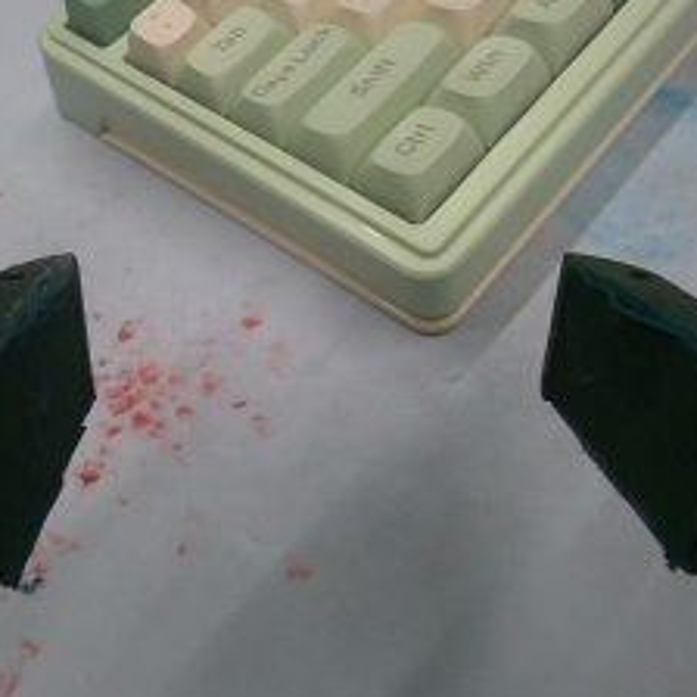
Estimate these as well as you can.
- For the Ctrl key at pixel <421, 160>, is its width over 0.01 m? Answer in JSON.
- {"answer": true}
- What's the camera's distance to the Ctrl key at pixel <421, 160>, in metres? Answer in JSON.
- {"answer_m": 0.131}
